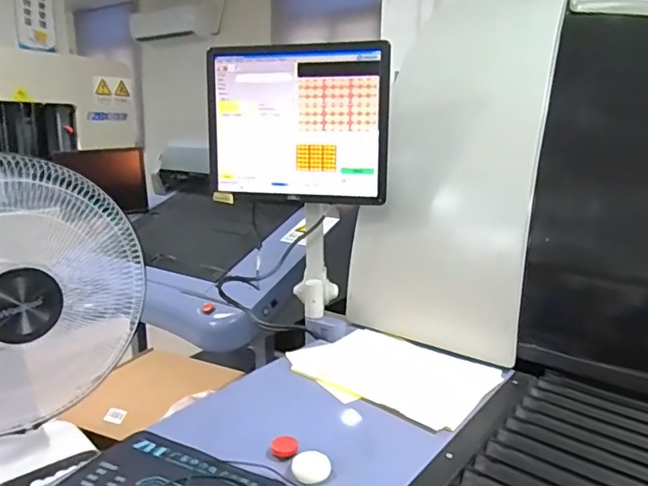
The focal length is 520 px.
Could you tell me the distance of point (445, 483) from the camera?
2.168ft

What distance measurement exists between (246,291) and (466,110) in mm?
901

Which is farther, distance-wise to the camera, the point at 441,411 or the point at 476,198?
the point at 476,198

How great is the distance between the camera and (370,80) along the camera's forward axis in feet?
3.183

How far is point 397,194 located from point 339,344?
0.340 meters

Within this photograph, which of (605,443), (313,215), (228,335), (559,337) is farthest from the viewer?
(559,337)

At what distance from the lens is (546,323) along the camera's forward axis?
2.028 metres

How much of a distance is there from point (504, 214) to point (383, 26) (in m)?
1.325

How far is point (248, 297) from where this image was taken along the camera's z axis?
5.425 ft

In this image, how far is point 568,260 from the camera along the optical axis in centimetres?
198.3

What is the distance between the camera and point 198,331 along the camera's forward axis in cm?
166.5

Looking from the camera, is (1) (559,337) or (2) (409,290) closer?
(2) (409,290)

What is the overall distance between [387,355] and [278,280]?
753mm

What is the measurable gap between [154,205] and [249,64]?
1.570 m

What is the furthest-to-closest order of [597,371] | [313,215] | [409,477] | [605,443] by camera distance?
[313,215] → [597,371] → [605,443] → [409,477]

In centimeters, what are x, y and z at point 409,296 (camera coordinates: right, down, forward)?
(17.7, 11.1, 106.5)

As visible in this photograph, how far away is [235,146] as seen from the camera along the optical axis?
41.87 inches

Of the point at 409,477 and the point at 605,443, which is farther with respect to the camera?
the point at 605,443

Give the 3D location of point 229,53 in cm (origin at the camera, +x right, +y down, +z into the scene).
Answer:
(-19.0, -38.1, 103.7)

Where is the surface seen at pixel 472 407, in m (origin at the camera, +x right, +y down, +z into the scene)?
(0.240, 0.265, 0.834)

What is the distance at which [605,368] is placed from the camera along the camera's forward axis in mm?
899

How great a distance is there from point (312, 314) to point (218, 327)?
0.682 meters

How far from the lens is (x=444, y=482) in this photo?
661mm
